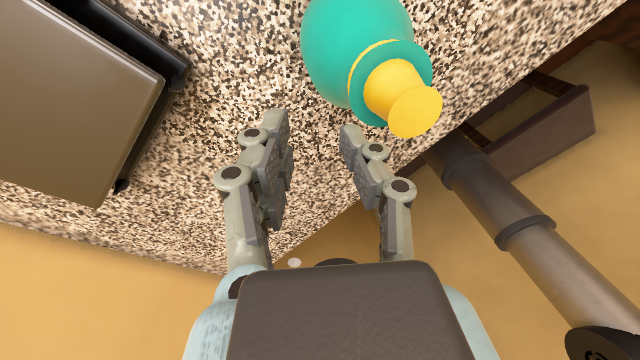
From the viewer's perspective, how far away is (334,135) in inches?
15.88

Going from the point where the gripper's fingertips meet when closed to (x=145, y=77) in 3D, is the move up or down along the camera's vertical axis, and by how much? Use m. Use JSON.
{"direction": "up", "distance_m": 0.087}

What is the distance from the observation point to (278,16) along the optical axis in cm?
28.0

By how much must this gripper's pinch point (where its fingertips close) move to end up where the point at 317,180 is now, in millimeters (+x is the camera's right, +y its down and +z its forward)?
(-3, 23, 325)

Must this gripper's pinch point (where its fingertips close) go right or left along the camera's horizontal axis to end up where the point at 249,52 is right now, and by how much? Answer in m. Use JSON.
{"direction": "left", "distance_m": 0.090}

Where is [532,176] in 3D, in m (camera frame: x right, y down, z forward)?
(1.118, -0.018, 1.204)

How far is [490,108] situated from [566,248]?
133.9 cm

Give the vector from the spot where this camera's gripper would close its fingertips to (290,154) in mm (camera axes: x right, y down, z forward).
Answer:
(-17, 5, 4)

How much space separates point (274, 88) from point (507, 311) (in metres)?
1.370

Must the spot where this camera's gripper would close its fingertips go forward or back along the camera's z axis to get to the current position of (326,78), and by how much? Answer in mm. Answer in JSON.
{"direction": "forward", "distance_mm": 61}

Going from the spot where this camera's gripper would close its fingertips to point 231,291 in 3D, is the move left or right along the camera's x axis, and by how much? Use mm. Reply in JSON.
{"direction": "left", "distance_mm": 19}

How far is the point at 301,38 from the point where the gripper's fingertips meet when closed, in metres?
0.173

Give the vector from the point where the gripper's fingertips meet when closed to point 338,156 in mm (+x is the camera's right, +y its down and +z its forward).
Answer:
(38, -23, 291)

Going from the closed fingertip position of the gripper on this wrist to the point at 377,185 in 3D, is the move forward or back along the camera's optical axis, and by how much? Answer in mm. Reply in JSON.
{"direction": "back", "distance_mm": 37}

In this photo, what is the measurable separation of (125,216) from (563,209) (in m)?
1.637

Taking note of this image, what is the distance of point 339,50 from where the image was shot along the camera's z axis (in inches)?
7.12

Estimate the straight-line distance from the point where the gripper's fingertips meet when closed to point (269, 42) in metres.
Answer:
0.228

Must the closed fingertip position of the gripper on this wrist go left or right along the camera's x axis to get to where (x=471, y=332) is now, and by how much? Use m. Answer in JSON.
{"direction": "right", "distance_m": 0.034}

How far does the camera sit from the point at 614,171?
0.997 metres

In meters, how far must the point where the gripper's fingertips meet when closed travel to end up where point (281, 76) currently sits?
0.228
